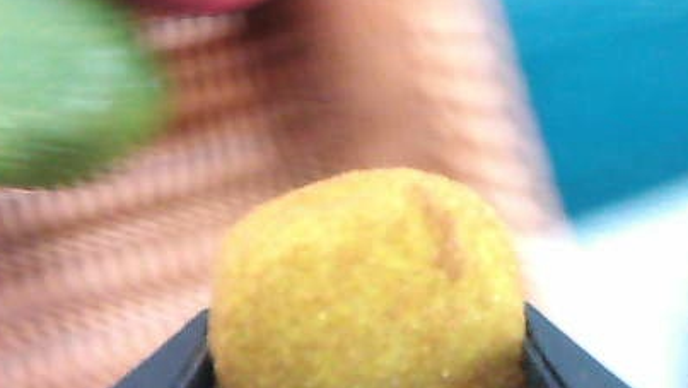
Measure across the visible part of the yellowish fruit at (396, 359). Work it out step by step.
Actual size ≈ 4.1 cm
Edge pixels: (214, 359), (521, 359)
Size in the image = 521 - 214 = 307 px
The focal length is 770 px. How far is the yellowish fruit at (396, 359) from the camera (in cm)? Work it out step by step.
Depth = focal length * actual size / size in the image = 770 * 4.1 / 307 = 10.3 cm
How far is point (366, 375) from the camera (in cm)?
9.6
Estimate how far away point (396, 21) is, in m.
0.204
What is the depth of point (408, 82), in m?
0.207
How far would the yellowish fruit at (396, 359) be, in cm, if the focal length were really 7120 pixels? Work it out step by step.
Depth = focal length * actual size / size in the image = 7120 * 4.1 / 307 = 95.1 cm
